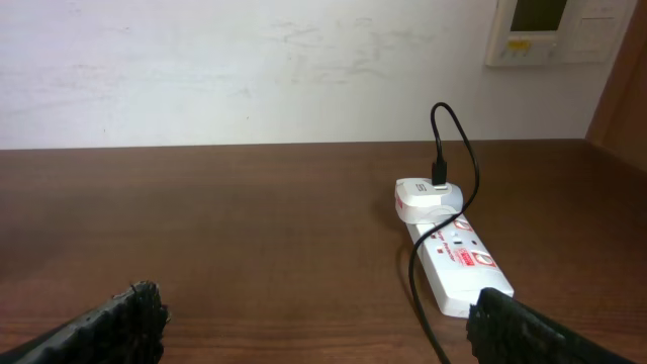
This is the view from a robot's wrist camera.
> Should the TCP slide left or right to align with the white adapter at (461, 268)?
right
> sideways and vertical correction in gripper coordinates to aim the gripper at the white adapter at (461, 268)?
right by 129 mm, down by 128 mm
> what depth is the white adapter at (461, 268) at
~302 mm
